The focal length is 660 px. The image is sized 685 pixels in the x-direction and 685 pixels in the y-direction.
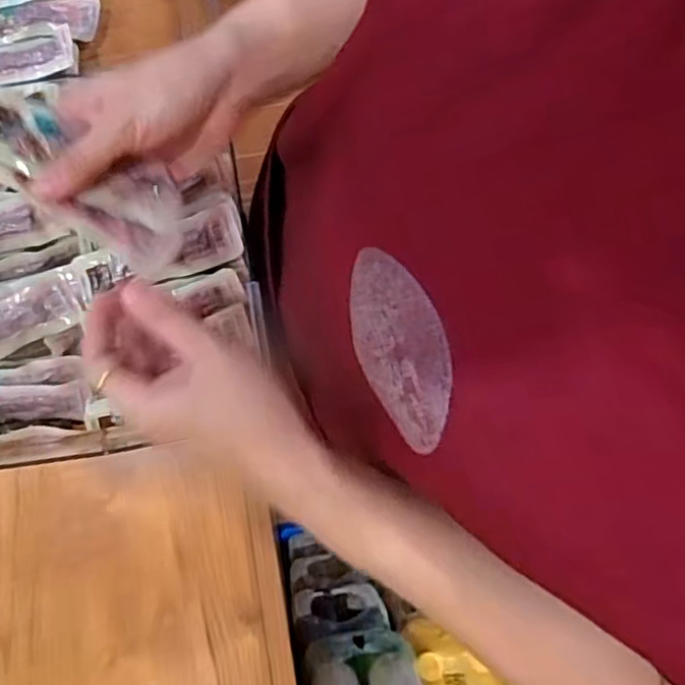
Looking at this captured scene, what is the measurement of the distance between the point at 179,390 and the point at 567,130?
19.2 cm

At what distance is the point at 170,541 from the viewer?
556mm

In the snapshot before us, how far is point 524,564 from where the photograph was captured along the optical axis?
237mm

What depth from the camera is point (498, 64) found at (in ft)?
0.634

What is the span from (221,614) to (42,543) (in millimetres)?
156

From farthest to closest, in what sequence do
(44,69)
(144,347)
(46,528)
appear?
(46,528) > (44,69) > (144,347)

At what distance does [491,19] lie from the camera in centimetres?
19.3

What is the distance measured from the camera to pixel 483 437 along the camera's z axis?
0.720 ft

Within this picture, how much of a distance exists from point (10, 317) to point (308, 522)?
0.281 meters

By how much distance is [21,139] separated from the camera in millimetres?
306

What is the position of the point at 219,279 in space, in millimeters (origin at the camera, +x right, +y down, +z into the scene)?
(-86, -45, 453)

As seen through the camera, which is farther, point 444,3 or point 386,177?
point 386,177

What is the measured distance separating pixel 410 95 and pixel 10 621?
525 mm

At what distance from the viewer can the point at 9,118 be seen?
1.001 ft

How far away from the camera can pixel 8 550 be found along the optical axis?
540mm

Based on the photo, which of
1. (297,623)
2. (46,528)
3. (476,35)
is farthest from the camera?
(297,623)

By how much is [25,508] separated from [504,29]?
20.49 inches

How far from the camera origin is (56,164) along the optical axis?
306 mm

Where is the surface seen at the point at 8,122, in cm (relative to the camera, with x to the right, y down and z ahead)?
(-17.0, -11.1, 30.4)

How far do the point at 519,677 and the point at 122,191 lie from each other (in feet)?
0.946

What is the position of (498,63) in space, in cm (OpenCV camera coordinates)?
(4.5, -8.2, 19.3)

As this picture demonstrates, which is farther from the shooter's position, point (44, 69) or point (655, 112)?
point (44, 69)

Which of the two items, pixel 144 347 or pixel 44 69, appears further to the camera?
pixel 44 69
